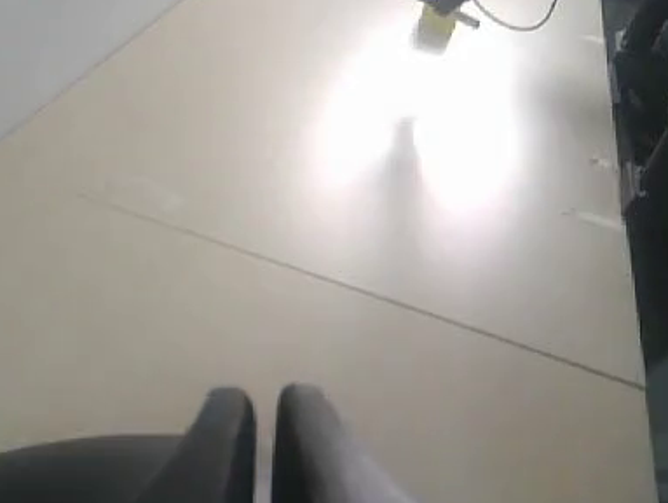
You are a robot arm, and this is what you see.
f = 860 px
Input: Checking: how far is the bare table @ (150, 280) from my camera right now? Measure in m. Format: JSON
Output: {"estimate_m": 0.74}
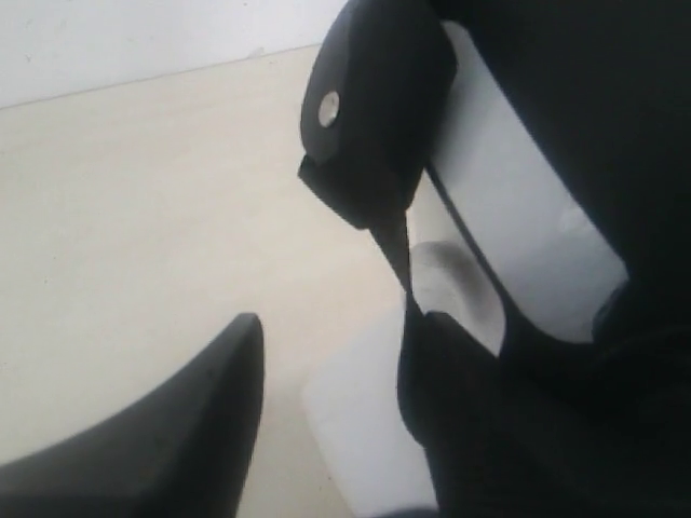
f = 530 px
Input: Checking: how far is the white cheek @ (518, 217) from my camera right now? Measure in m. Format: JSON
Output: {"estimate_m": 0.09}
